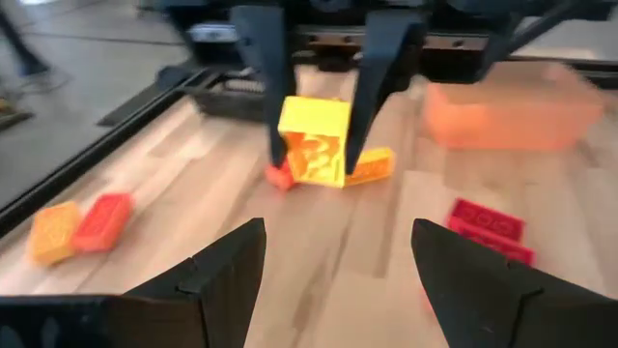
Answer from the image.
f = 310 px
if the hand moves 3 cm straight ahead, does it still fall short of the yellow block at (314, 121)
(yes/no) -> yes
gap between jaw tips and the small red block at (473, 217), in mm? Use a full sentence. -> The gap from the gripper tips to the small red block at (473, 217) is around 233 mm.
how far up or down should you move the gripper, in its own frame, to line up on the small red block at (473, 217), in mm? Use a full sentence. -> For the arm to point straight at the small red block at (473, 217), its up/down shift in the gripper's own frame is 80 mm down.
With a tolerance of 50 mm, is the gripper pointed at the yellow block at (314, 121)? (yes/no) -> yes
